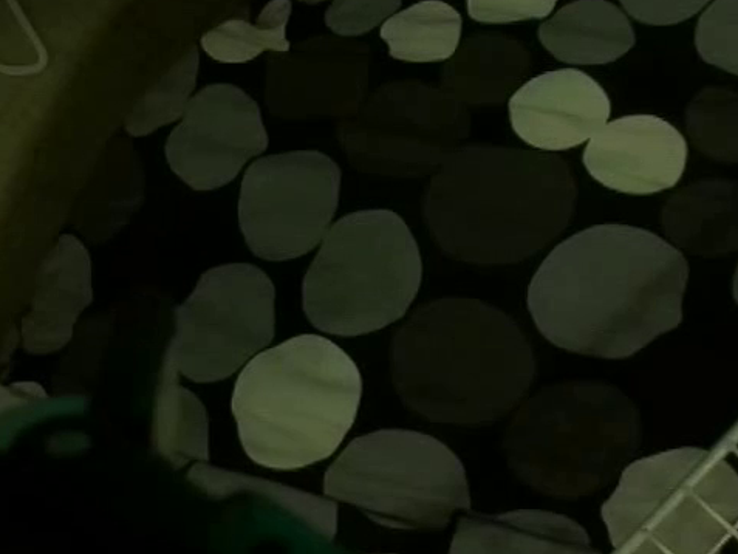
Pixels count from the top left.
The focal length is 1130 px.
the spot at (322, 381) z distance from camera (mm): 681
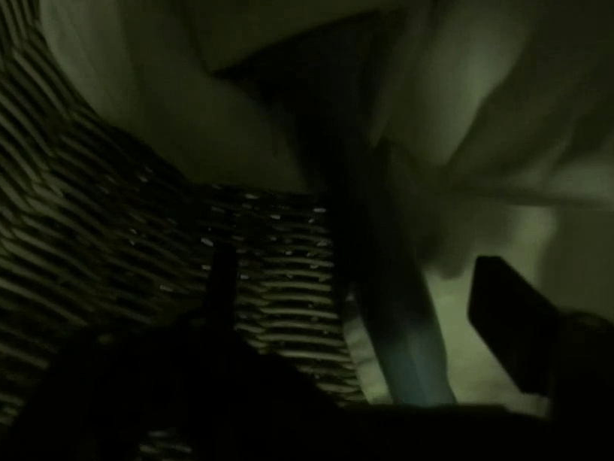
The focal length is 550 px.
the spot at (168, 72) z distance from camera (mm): 155
